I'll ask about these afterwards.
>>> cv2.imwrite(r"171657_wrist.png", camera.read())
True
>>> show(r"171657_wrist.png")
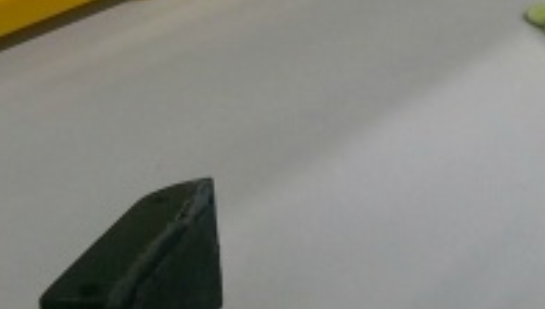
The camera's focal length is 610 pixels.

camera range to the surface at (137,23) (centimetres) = 27
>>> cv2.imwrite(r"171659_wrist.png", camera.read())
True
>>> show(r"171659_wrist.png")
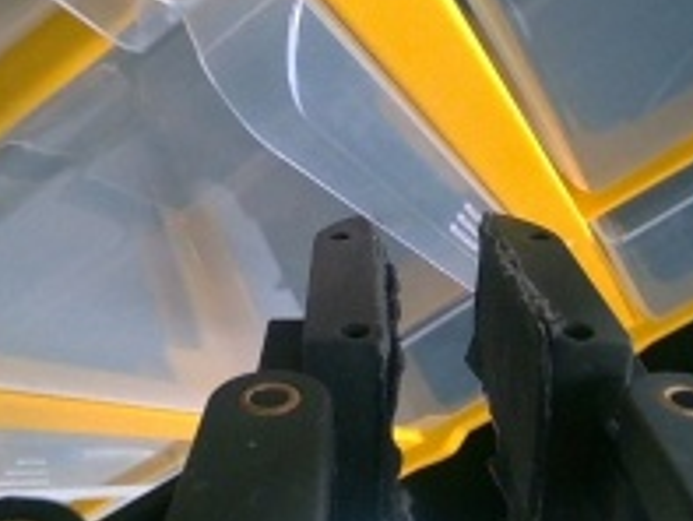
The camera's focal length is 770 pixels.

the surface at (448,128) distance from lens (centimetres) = 9
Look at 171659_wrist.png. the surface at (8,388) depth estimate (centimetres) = 13
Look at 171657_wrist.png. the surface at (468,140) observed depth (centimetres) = 22
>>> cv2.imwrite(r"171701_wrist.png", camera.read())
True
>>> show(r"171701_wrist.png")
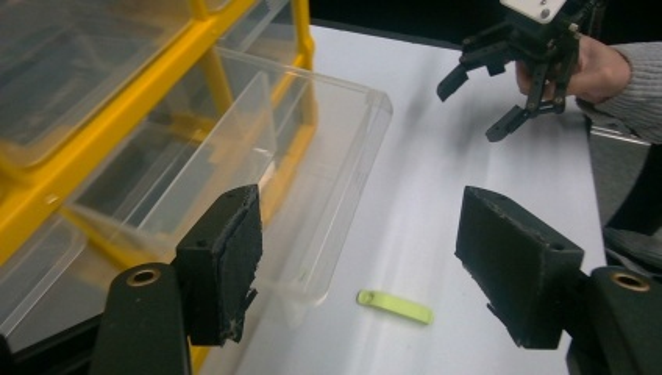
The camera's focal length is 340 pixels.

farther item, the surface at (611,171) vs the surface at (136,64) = surface at (611,171)
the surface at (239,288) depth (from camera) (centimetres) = 8
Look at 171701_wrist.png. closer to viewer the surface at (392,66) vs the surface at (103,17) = surface at (103,17)
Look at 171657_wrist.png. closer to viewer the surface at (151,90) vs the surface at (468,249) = surface at (468,249)
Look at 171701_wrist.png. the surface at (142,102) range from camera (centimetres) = 16
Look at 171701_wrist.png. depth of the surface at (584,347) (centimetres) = 7
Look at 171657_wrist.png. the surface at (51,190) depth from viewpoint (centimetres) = 22
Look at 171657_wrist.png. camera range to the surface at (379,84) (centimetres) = 24
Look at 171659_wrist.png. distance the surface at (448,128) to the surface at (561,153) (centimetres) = 7
